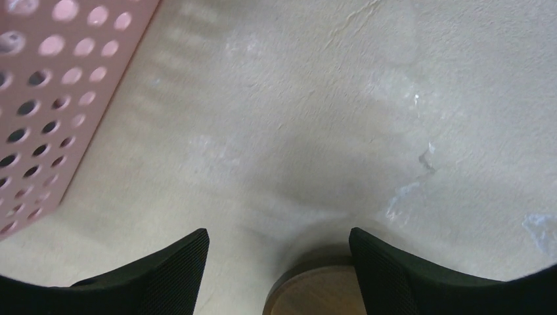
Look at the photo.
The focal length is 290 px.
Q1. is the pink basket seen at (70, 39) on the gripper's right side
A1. no

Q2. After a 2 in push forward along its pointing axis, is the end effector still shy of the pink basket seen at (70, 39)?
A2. no

